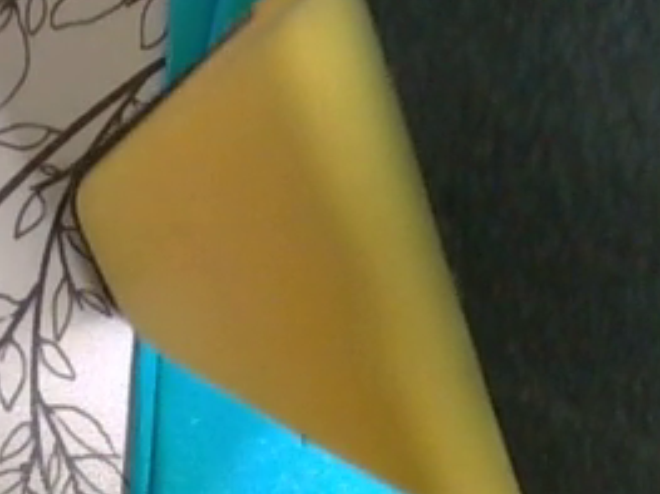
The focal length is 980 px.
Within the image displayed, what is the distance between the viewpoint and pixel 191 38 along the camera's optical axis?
9.2 centimetres

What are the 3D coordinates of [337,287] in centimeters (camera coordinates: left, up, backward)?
(0.0, -0.2, -5.8)

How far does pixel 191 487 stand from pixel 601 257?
0.05 metres

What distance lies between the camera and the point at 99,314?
8.5 centimetres

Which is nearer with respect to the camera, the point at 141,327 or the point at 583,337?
the point at 583,337

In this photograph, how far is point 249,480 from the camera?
0.09 metres

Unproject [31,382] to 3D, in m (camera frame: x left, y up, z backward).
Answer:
(0.026, -0.012, -0.081)

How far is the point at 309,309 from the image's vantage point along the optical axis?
0.201 ft

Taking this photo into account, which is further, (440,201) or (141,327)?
(141,327)

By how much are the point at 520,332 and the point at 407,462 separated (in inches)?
0.47

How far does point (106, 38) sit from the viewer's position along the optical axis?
0.286ft

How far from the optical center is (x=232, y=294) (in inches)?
2.65

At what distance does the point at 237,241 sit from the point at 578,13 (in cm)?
2.5

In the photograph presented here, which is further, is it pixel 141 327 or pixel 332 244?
pixel 141 327

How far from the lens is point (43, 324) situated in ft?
0.27

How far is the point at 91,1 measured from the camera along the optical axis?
8.6 centimetres

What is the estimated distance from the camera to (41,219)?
0.08 meters

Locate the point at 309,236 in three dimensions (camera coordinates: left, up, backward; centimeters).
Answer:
(0.1, 0.0, -5.7)
